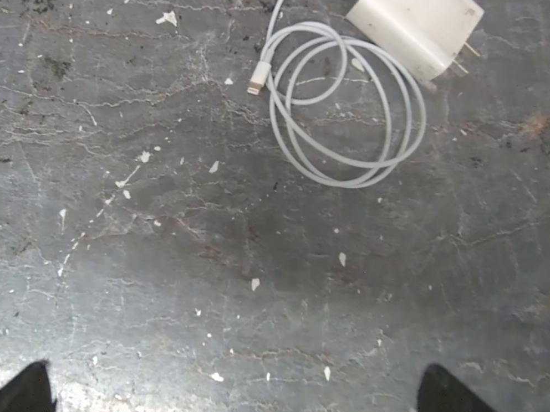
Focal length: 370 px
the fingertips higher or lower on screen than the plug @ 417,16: Lower
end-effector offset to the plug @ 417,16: Right by 9.9 centimeters / up by 6.5 centimeters / forward by 14.8 centimeters
